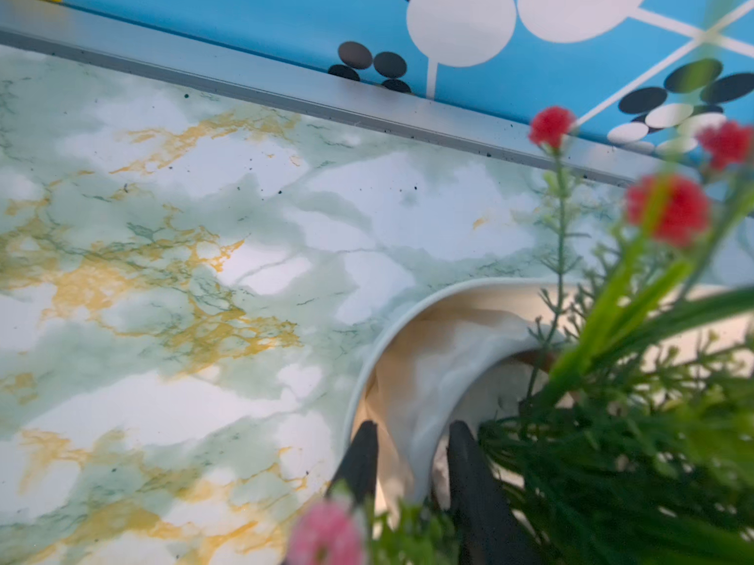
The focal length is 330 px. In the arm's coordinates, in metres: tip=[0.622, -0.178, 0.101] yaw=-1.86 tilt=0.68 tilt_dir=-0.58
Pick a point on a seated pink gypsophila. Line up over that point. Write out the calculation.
Seated pink gypsophila: at (327, 539)
Where the gripper would land: (372, 386)
Offset right in the picture ≈ -0.022 m
Offset up in the picture ≈ -0.002 m
Picture right, in the arm's axes = (cos(yaw), sin(yaw)) = (cos(-1.86), sin(-1.86)) = (-0.285, -0.958)
Picture up, in the arm's axes = (-sin(yaw), cos(yaw)) = (0.958, -0.285)
Move = offset right · picture right + offset up · picture up = -0.022 · (-0.285, -0.958) + (-0.002) · (0.958, -0.285) = (0.004, 0.022) m
Target = tip + move = (0.622, -0.178) + (0.004, 0.022) = (0.626, -0.156) m
Length of the move = √(0.004² + 0.022²) = 0.022 m
Lined up before moving (within 0.02 m)? 0.022 ≥ 0.02, so no
